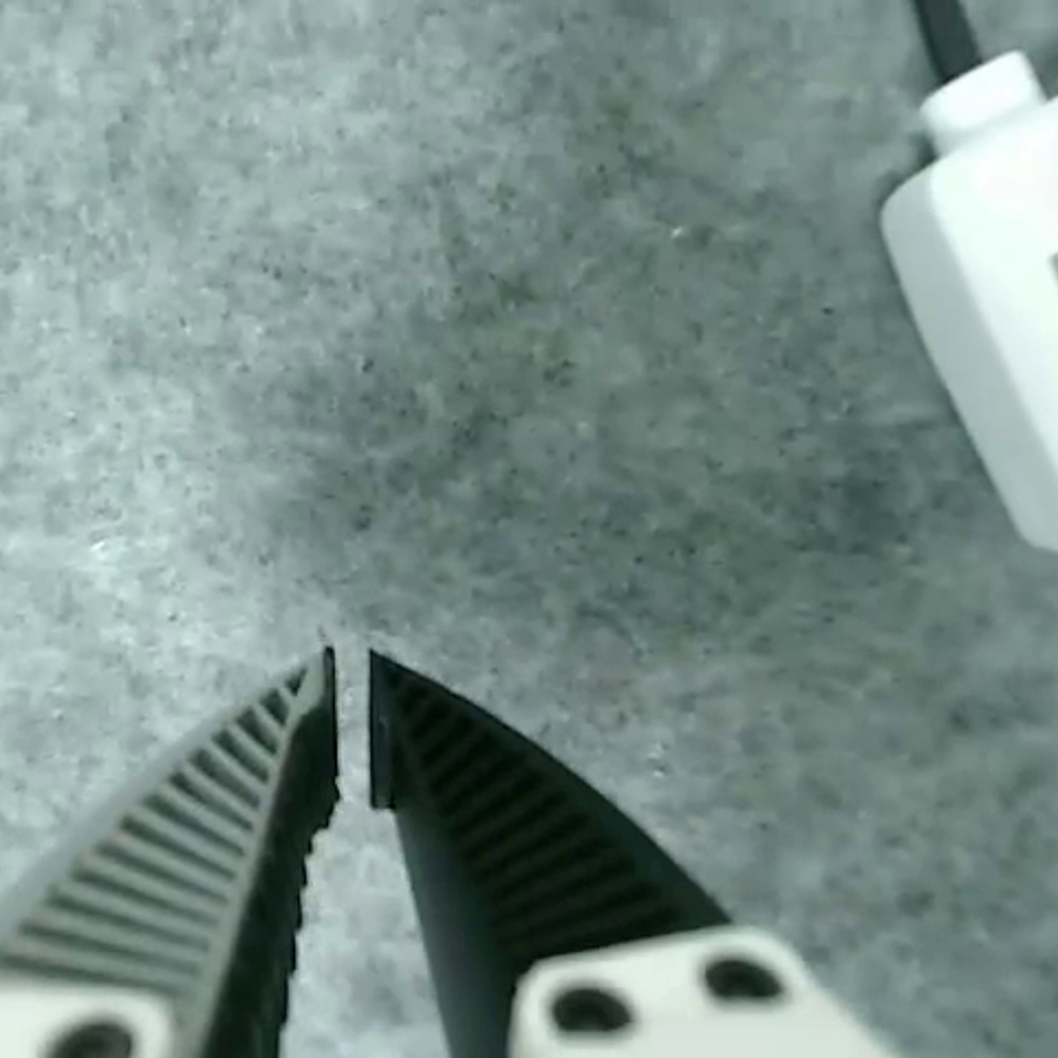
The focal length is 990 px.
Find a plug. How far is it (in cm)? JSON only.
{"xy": [1023, 241], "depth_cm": 10.7}
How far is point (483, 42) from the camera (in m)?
0.127
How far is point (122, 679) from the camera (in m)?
0.142
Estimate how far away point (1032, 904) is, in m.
0.131
